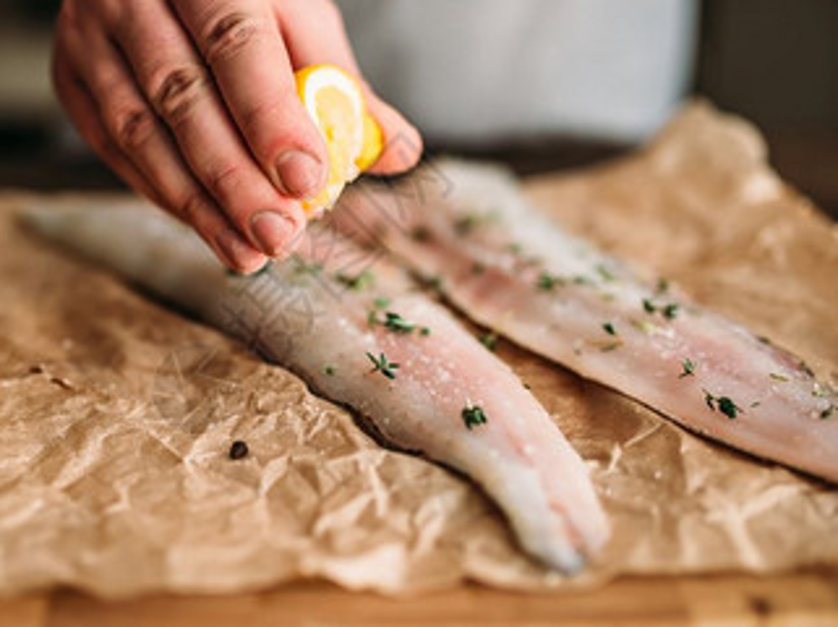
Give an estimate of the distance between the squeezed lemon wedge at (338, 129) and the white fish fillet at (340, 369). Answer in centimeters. ~9.6 centimeters
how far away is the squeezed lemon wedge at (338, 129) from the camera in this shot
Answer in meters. It's 0.525 meters away.
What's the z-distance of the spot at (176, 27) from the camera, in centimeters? 54.6 centimeters.
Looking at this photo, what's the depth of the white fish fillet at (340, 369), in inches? About 21.5 inches.
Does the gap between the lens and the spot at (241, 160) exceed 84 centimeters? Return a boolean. false
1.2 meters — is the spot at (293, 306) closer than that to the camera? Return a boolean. true
